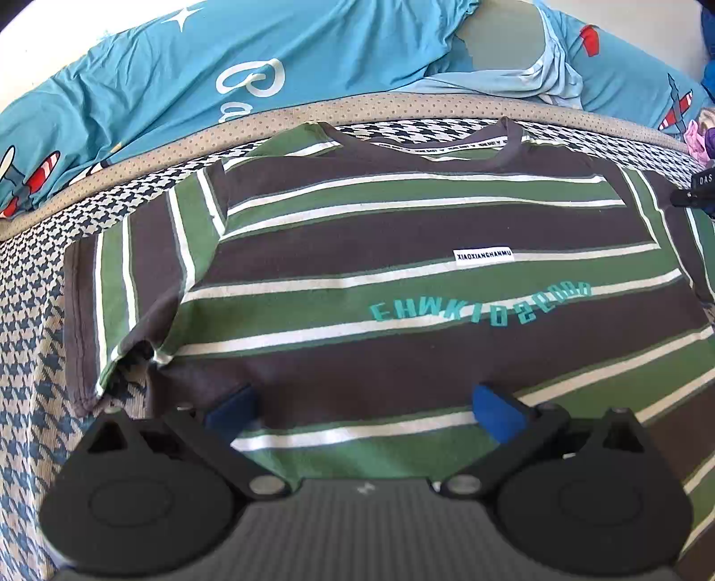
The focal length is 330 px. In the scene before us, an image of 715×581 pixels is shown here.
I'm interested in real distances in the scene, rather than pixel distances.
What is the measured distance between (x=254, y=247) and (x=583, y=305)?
0.203 meters

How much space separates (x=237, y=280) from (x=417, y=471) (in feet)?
0.439

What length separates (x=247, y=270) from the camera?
18.1cm

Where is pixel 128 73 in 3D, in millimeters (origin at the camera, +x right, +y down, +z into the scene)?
(-270, -268, 233)

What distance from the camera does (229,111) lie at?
0.966 ft

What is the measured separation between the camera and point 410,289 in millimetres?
181

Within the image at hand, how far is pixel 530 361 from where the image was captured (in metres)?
0.152

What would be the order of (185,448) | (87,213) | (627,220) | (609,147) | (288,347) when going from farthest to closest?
(609,147) > (87,213) > (627,220) > (288,347) > (185,448)

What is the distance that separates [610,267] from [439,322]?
13.8 cm

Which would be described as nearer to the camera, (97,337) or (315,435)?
(315,435)

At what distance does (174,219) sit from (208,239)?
0.171 feet

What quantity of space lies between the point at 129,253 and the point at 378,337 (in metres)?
0.203

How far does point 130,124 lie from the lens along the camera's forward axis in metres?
0.270

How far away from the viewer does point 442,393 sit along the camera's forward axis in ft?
0.483

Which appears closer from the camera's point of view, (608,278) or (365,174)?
(608,278)

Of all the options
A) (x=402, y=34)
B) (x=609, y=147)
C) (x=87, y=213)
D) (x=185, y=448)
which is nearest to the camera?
(x=185, y=448)

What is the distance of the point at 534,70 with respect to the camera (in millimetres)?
310

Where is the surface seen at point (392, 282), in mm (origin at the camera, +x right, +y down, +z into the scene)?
(15, -14, 184)

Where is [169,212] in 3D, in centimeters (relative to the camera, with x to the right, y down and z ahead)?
(-16.0, -7.8, 23.0)

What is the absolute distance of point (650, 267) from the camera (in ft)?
0.588

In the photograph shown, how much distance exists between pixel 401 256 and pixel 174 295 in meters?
0.130

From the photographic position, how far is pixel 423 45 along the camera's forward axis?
0.286 m

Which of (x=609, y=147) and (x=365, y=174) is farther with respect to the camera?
(x=609, y=147)
